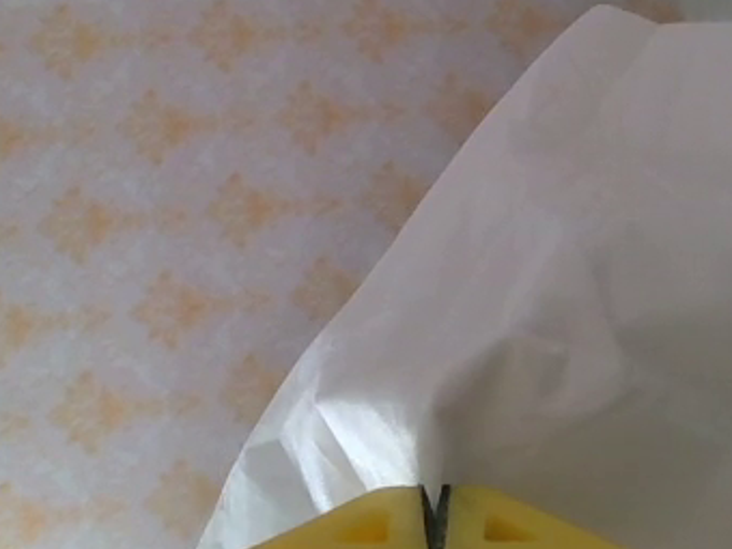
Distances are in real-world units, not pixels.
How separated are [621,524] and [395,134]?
0.605 metres

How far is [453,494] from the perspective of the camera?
0.087 metres

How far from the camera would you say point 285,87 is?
686 mm

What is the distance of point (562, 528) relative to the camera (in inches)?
3.14

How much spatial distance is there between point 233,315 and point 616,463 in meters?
0.580

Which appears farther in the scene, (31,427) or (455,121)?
(455,121)

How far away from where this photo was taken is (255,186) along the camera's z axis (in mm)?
680

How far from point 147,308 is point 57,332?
0.067 meters

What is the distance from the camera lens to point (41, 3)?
66.7cm

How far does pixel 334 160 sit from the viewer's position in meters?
0.688

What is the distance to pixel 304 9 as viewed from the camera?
0.691 metres

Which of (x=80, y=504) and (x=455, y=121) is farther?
(x=455, y=121)

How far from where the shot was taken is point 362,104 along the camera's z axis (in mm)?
693

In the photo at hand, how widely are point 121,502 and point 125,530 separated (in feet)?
0.068

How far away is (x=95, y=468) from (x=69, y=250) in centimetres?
16.4

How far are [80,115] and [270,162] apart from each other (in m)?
0.149

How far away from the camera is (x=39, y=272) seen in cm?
65.8

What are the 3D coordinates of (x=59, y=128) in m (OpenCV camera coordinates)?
(-0.236, -0.114, 0.664)

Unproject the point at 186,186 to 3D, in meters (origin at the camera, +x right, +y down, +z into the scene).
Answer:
(-0.140, -0.070, 0.674)

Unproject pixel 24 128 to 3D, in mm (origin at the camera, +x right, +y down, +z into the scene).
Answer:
(-260, -113, 661)
